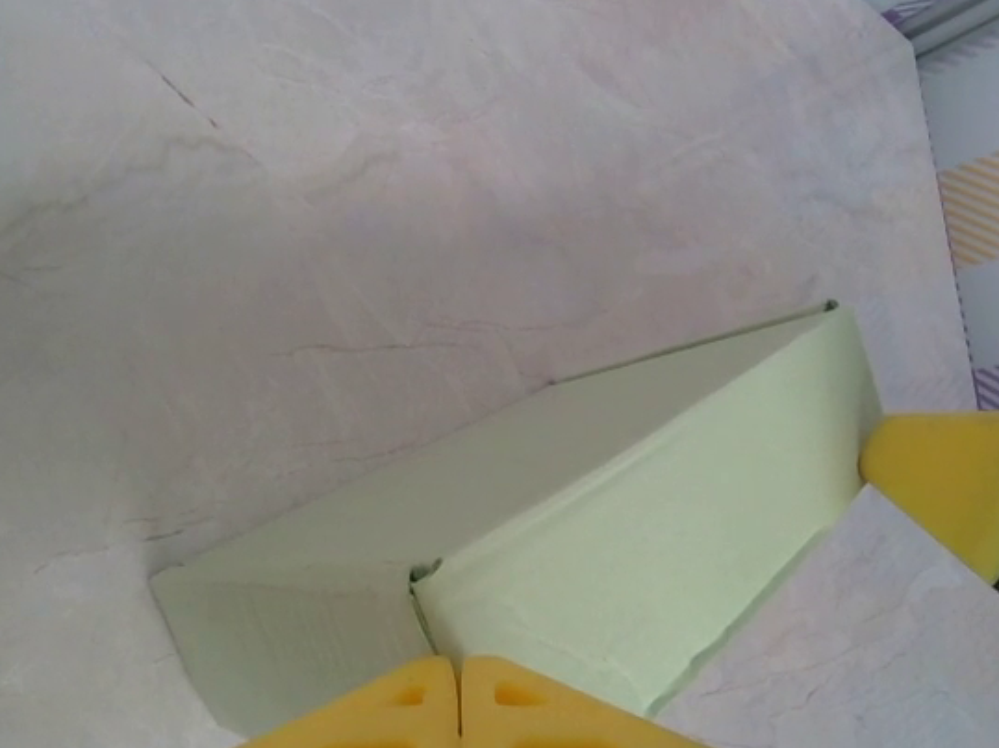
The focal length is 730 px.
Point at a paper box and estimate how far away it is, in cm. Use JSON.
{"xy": [590, 534], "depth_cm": 11.3}
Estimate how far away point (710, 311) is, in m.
0.33
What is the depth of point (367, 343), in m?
0.21
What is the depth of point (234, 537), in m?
0.18
